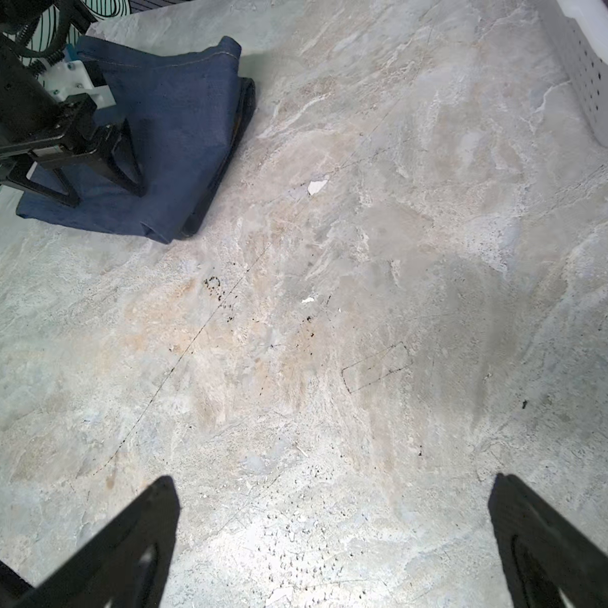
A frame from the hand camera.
To be in line with the denim at pixel (186, 102), the fingertips should slide 16.1 centimetres left.
The axial distance from the jaws to the denim at pixel (186, 102) is 37.4 centimetres.
